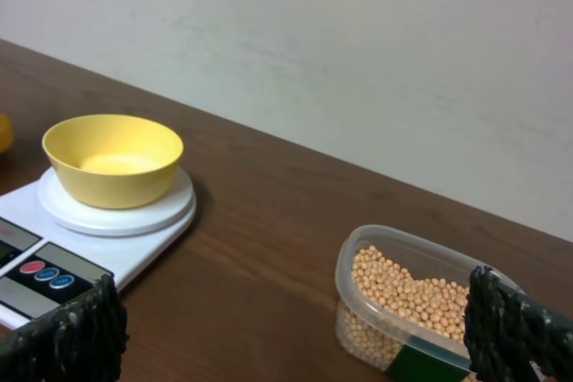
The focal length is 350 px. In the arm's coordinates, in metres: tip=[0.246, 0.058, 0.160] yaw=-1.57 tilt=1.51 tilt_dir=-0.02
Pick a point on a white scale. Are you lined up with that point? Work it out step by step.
White scale: at (38, 243)
Where the gripper would land if lowered vertically: below the picture
Offset right in the picture ≈ -0.180 m
Offset up in the picture ≈ 0.157 m
Picture right, in the arm's axes = (cos(yaw), sin(yaw)) = (cos(-1.57), sin(-1.57)) = (0.001, -1.000)
Picture up, in the arm's axes = (-sin(yaw), cos(yaw)) = (1.000, 0.001)
Move = offset right × picture right + offset up × picture up = -0.180 × (0.001, -1.000) + 0.157 × (1.000, 0.001) = (0.157, 0.180) m
Target = tip + move = (0.246, 0.058) + (0.157, 0.180) = (0.403, 0.238) m
Length of the move = √(0.157² + 0.180²) = 0.239 m
Lined up (within 0.02 m)? 0.239 ≥ 0.02, so no
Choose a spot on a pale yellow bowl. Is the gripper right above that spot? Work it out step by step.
Pale yellow bowl: at (114, 153)
Where the gripper would land if lowered vertically: below the picture
Offset right in the picture ≈ -0.165 m
Offset up in the picture ≈ 0.262 m
Picture right, in the arm's axes = (cos(yaw), sin(yaw)) = (cos(-1.57), sin(-1.57)) = (0.001, -1.000)
Picture up, in the arm's axes = (-sin(yaw), cos(yaw)) = (1.000, 0.001)
Move = offset right × picture right + offset up × picture up = -0.165 × (0.001, -1.000) + 0.262 × (1.000, 0.001) = (0.262, 0.165) m
Target = tip + move = (0.246, 0.058) + (0.262, 0.165) = (0.508, 0.223) m
Length of the move = √(0.262² + 0.165²) = 0.310 m
Lined up (within 0.02 m)? 0.310 ≥ 0.02, so no
